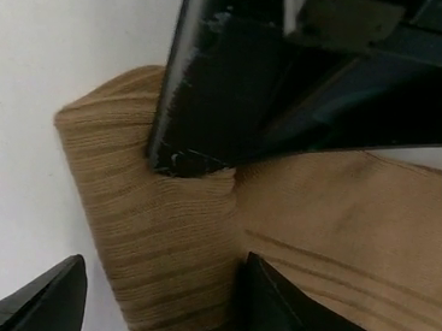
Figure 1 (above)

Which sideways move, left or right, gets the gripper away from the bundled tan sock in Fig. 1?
left

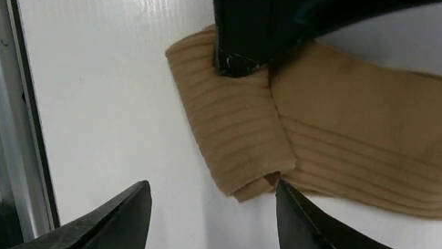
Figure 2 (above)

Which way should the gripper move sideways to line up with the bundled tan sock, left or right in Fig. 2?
right

